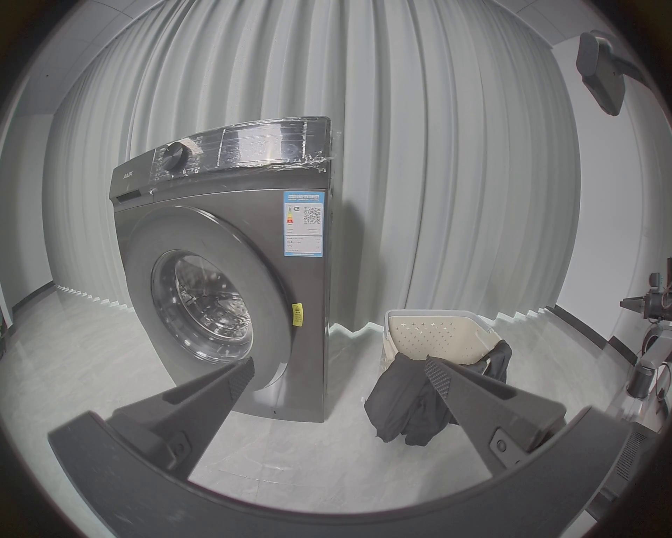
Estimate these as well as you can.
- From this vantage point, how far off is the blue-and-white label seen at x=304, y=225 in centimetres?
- In this image, the depth of the blue-and-white label seen at x=304, y=225 is roughly 29.9 centimetres.
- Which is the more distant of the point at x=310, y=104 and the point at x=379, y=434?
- Of the point at x=310, y=104 and the point at x=379, y=434, the more remote from the camera is the point at x=310, y=104.
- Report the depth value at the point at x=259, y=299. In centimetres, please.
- The distance from the camera to the point at x=259, y=299 comes out to 30.8 centimetres.
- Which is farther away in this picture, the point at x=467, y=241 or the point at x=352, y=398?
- Of the point at x=467, y=241 and the point at x=352, y=398, the more remote from the camera is the point at x=467, y=241.
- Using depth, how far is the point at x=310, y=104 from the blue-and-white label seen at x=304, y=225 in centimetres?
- As the crow flies, the point at x=310, y=104 to the blue-and-white label seen at x=304, y=225 is 76.6 centimetres.
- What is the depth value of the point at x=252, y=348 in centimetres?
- The camera sees the point at x=252, y=348 at a depth of 36.0 centimetres.
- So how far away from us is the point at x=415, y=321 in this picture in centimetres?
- The image puts the point at x=415, y=321 at a depth of 63.5 centimetres.
